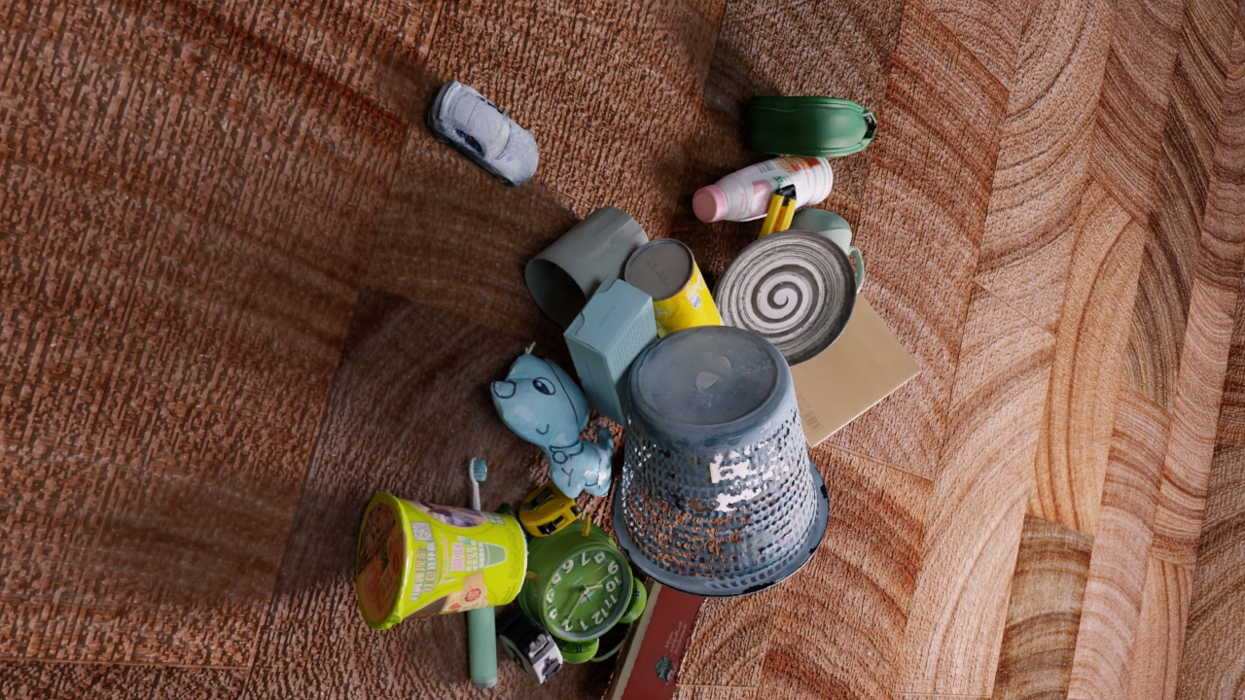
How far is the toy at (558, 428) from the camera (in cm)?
87.7
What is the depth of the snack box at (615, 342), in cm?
87.7
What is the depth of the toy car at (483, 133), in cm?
82.7
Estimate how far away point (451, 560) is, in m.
0.717
